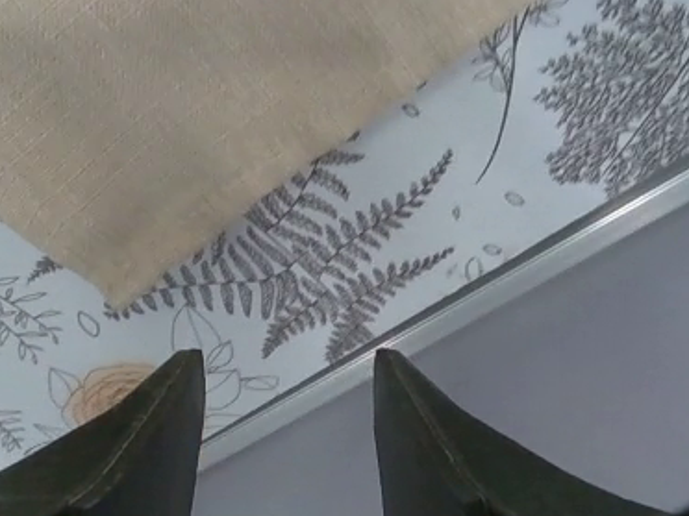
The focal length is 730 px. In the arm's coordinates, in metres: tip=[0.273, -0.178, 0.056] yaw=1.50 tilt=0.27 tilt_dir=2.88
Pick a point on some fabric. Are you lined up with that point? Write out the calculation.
Fabric: at (121, 17)
Where the gripper would land: (278, 241)
Error right in the picture ≈ -0.032 m
Error up in the picture ≈ 0.058 m
Picture right, in the arm's axes = (cos(yaw), sin(yaw)) = (cos(1.50), sin(1.50)) = (0.071, 0.997)
Picture up, in the arm's axes = (-sin(yaw), cos(yaw)) = (-0.997, 0.071)
Move = error right × picture right + error up × picture up = -0.032 × (0.071, 0.997) + 0.058 × (-0.997, 0.071) = (-0.060, -0.028) m
New position = tip + move = (0.273, -0.178) + (-0.060, -0.028) = (0.213, -0.206) m
Distance to move = √((-0.060)² + (-0.028)²) = 0.066 m
Lined up (within 0.02 m)? 0.066 ≥ 0.02, so no
